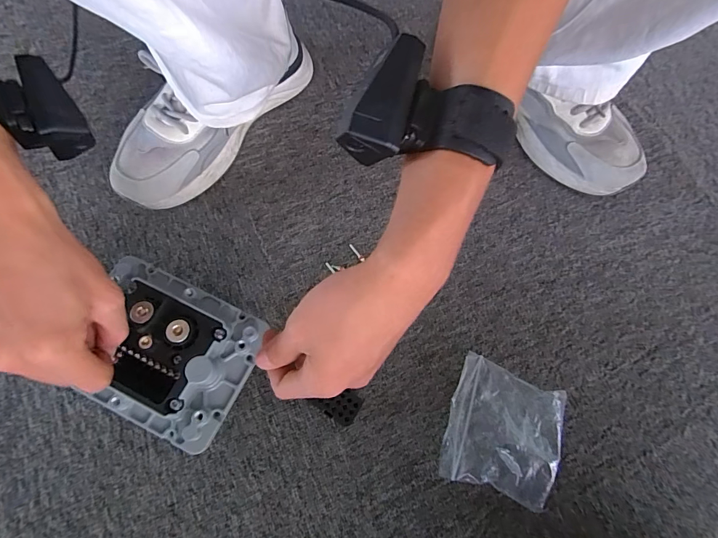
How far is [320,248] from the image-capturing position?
39.7cm

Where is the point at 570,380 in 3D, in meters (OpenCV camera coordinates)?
(0.204, 0.108, 0.362)

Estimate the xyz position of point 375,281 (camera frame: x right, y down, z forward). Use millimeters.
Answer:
(9, 6, 202)

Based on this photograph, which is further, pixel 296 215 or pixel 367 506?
pixel 296 215

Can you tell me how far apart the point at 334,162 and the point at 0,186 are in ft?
0.948

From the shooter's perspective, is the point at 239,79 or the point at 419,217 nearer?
the point at 419,217

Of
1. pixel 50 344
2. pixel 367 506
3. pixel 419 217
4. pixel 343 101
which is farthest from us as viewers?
pixel 343 101

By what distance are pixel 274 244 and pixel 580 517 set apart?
376 millimetres

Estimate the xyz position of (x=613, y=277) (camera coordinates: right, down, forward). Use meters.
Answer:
(0.271, 0.009, 0.400)

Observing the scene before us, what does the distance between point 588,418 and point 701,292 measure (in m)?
0.190

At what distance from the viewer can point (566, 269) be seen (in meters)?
0.400

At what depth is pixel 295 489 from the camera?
32.2 centimetres

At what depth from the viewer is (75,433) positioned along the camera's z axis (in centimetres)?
33.0

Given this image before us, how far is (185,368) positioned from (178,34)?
0.227 metres

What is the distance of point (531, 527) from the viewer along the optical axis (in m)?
0.320

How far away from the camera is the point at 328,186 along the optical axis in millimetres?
424

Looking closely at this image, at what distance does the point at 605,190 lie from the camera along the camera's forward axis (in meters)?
0.411

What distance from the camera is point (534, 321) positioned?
0.381 m

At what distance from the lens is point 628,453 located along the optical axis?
13.48 inches

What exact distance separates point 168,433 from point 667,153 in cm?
61.6

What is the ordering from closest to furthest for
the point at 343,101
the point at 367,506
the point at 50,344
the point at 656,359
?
1. the point at 50,344
2. the point at 367,506
3. the point at 656,359
4. the point at 343,101

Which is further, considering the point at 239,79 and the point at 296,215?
the point at 296,215

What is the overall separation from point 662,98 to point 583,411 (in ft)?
1.407
